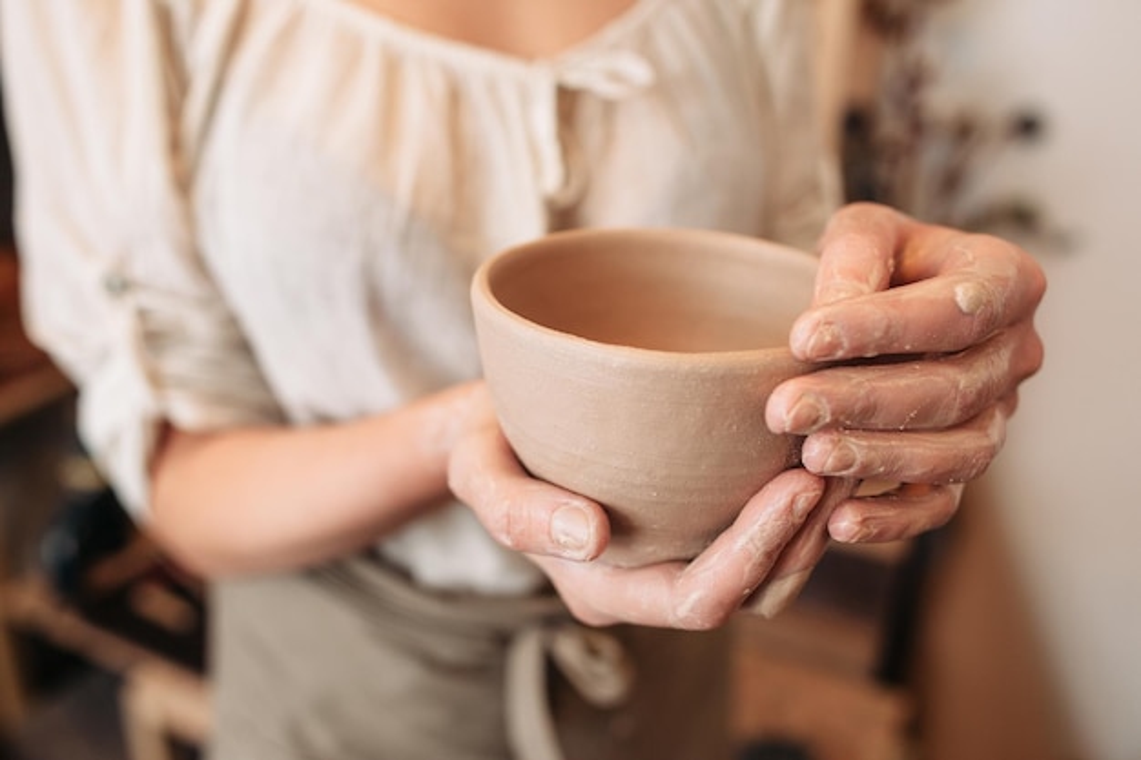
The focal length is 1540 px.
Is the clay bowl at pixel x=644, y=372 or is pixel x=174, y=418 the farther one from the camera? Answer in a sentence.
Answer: The more distant is pixel x=174, y=418.
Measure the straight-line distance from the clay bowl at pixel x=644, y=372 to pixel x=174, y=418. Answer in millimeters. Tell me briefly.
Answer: About 289 millimeters.
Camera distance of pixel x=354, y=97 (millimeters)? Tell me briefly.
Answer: Maybe 633 millimeters.
